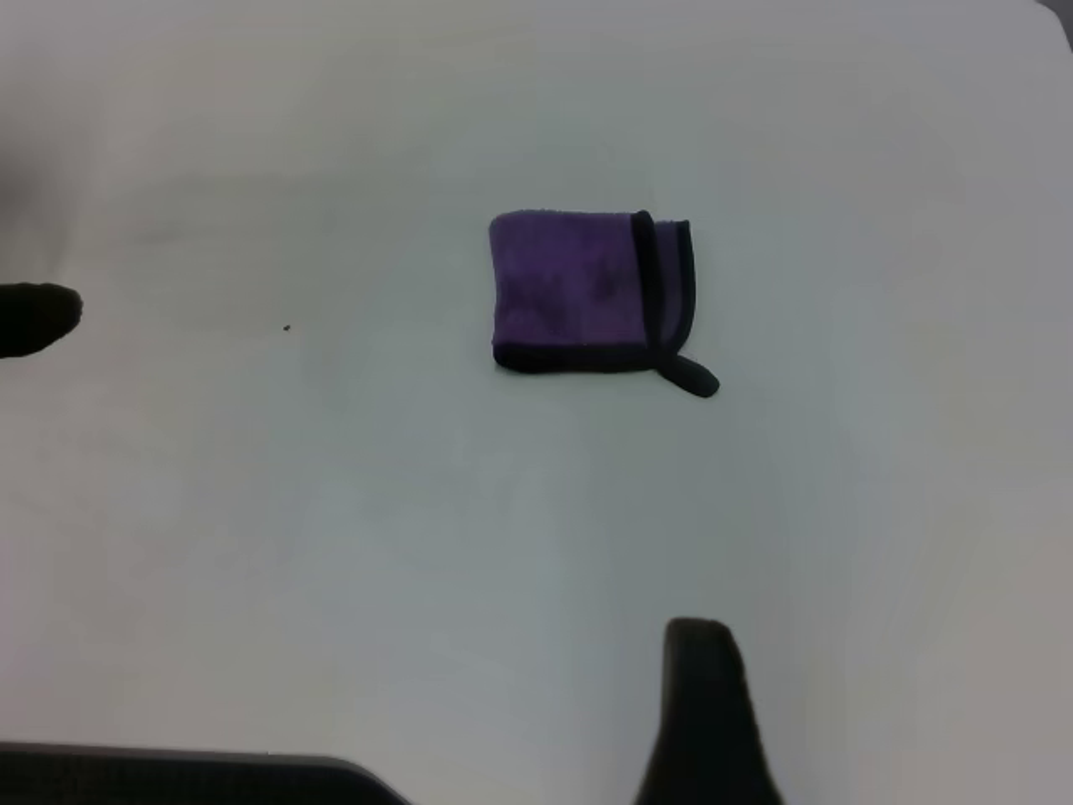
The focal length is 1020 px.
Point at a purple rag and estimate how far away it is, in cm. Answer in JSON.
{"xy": [594, 285], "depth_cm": 59.8}
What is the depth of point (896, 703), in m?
0.472
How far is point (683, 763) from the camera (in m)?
0.092
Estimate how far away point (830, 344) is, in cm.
58.5
